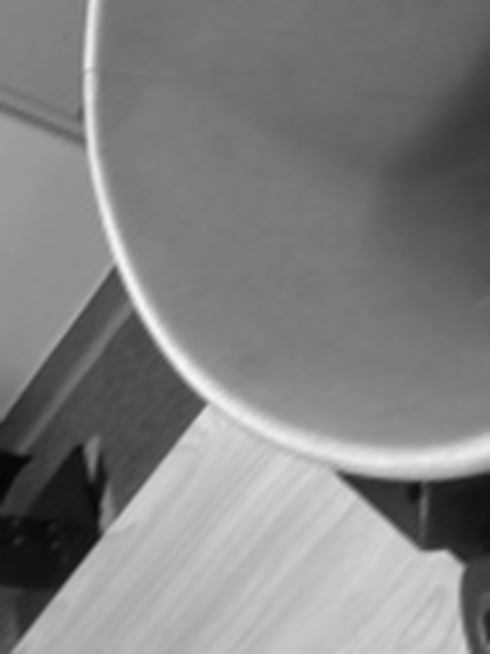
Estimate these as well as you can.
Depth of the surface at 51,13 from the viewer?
1367 mm
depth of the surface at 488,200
123 mm
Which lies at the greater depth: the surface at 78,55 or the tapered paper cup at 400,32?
The surface at 78,55
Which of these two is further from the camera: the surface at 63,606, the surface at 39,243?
The surface at 39,243
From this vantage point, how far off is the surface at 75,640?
594 mm
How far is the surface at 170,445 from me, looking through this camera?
1592 mm
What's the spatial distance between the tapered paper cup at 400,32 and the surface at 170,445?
1504 mm
